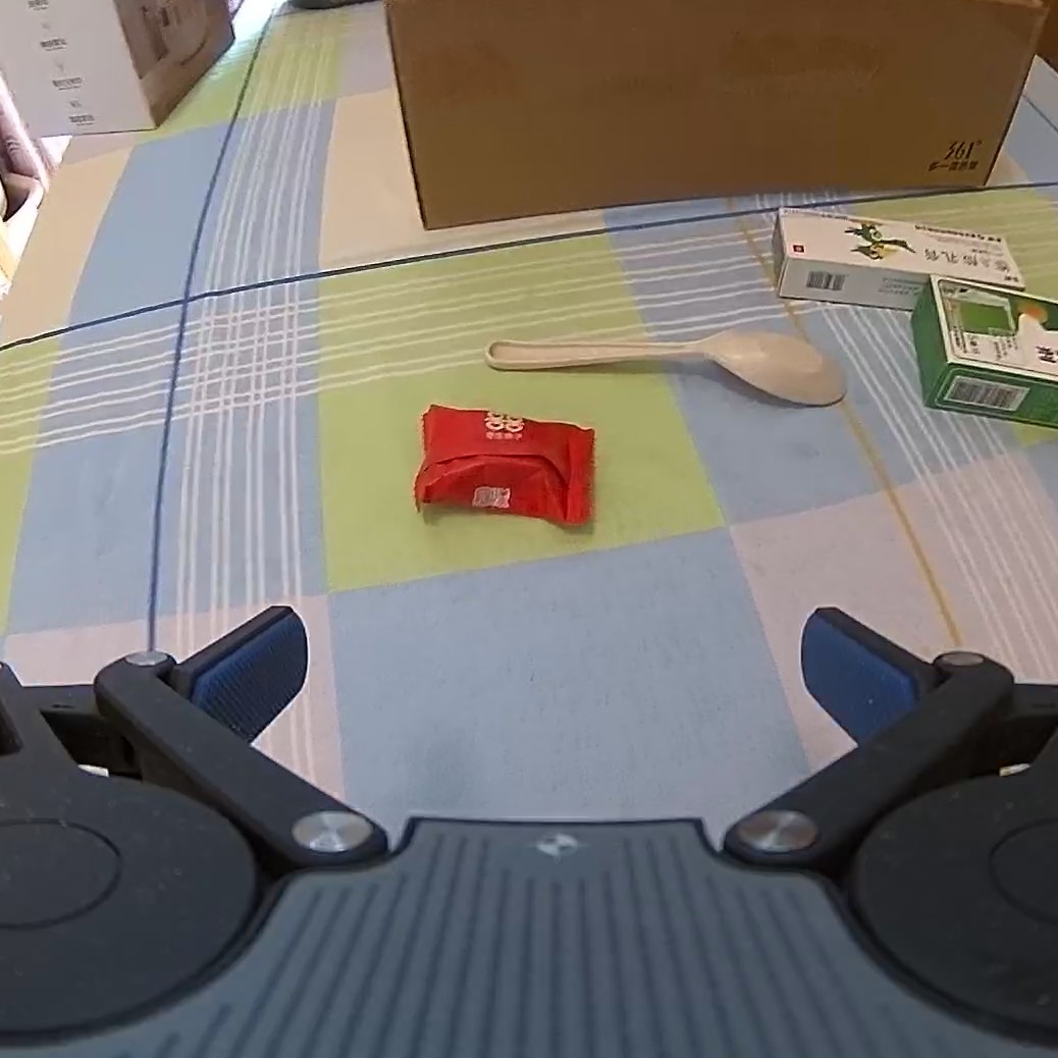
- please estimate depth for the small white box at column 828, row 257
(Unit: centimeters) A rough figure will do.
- 33 centimeters
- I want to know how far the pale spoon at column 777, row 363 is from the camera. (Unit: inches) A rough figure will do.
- 12 inches
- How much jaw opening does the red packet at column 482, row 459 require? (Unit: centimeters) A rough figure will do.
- 3 centimeters
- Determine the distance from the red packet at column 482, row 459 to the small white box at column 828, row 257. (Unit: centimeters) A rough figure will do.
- 18 centimeters
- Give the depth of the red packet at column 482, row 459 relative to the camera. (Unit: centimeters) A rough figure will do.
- 27 centimeters
